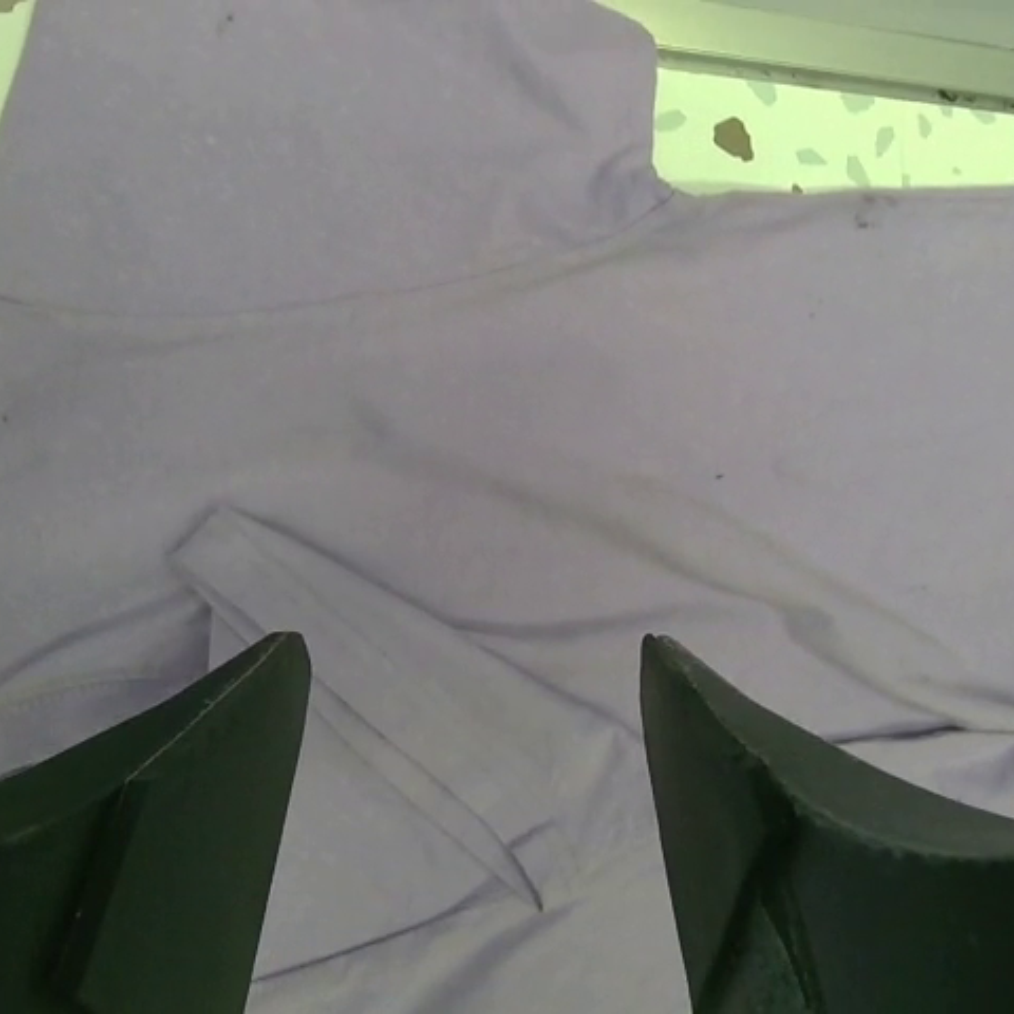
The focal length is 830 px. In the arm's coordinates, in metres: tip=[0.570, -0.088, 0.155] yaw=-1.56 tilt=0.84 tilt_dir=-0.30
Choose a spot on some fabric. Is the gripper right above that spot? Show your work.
Fabric: pixel (360, 349)
Going straight down, the gripper lands at: (351, 563)
Offset right in the picture ≈ 0.003 m
Offset up in the picture ≈ 0.072 m
Picture right, in the arm's axes = (cos(yaw), sin(yaw)) = (cos(-1.56), sin(-1.56)) = (0.011, -1.000)
Picture up, in the arm's axes = (-sin(yaw), cos(yaw)) = (1.000, 0.011)
Move = offset right * picture right + offset up * picture up = 0.003 * (0.011, -1.000) + 0.072 * (1.000, 0.011) = (0.072, -0.002) m
Target = tip + move = (0.570, -0.088) + (0.072, -0.002) = (0.642, -0.090) m
Length of the move = sqrt(0.072^2 + (-0.002)^2) = 0.072 m
Lined up (within 0.02 m)? 0.072 >= 0.02, so no
